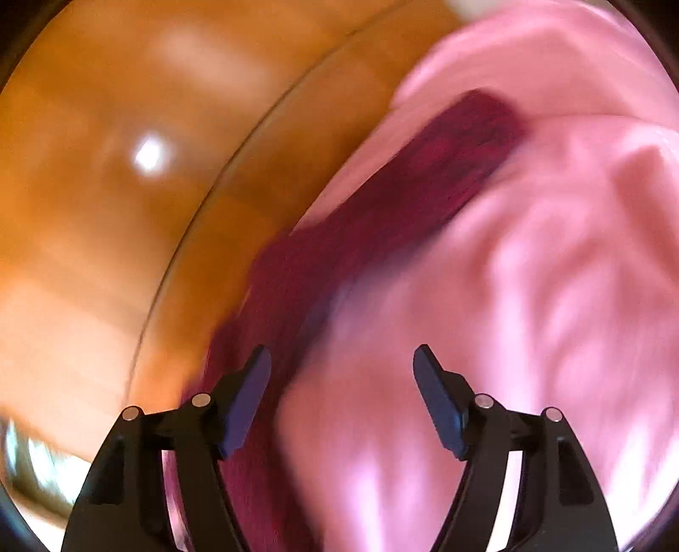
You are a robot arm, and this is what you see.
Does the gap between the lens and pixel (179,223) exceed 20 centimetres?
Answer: yes
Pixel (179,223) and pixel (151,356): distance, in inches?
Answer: Approximately 13.1 inches.
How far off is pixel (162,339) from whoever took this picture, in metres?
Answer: Pixel (162,339) sits about 0.496 metres away.
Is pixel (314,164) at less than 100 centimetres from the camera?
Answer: yes
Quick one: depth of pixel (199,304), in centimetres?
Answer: Its depth is about 49.8 centimetres.
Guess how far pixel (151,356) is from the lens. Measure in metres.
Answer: About 0.502 metres from the camera.
